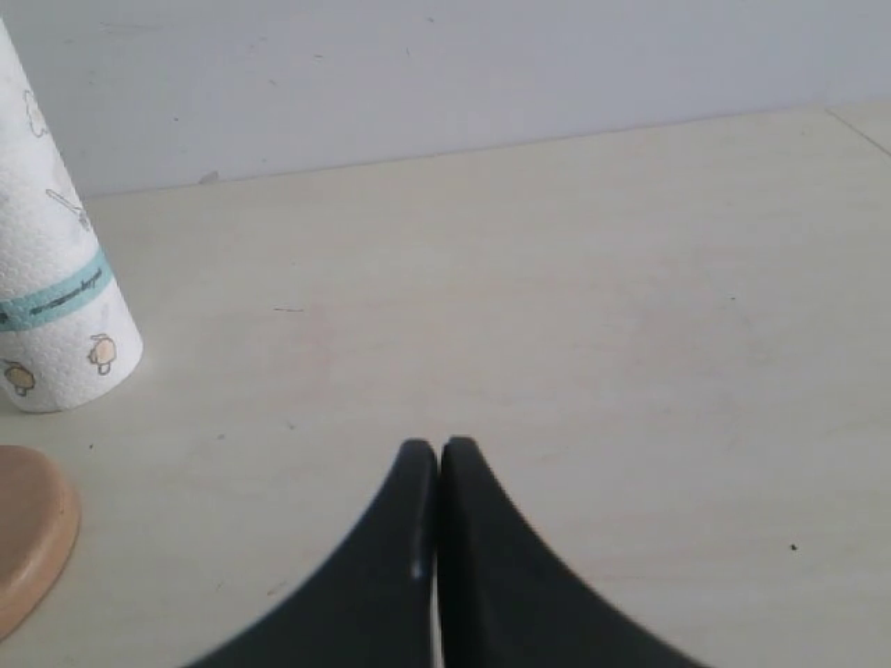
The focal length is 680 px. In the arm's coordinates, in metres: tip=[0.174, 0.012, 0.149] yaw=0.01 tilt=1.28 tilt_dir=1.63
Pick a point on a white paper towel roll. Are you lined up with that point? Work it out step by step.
White paper towel roll: pixel (49, 320)
Where the gripper would land, going straight down: below the image
Offset right in the image ≈ -0.239 m
Offset up in the image ≈ 0.229 m
Image right, in the arm's axes = (cos(yaw), sin(yaw)) = (cos(0.01), sin(0.01)) = (1.000, 0.010)
Image up, in the arm's axes = (-sin(yaw), cos(yaw)) = (-0.010, 1.000)
Move = offset right × image right + offset up × image up = -0.239 × (1.000, 0.010) + 0.229 × (-0.010, 1.000) = (-0.241, 0.227) m
Target = tip + move = (0.174, 0.012) + (-0.241, 0.227) = (-0.067, 0.239) m
Length of the move = √((-0.241)² + 0.227²) = 0.331 m
Lined up (within 0.02 m)? 0.331 ≥ 0.02, so no
